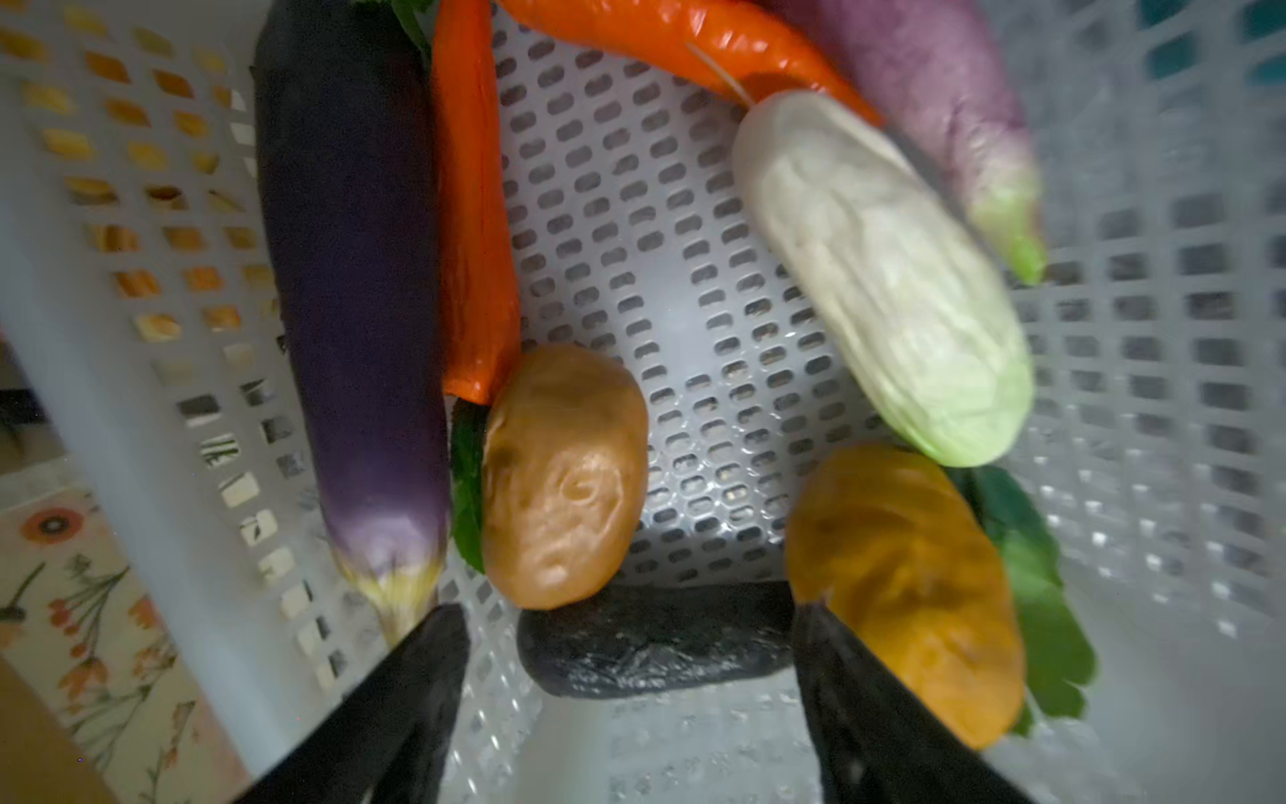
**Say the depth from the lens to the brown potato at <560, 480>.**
around 15 cm

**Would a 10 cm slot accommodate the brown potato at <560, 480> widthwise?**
yes

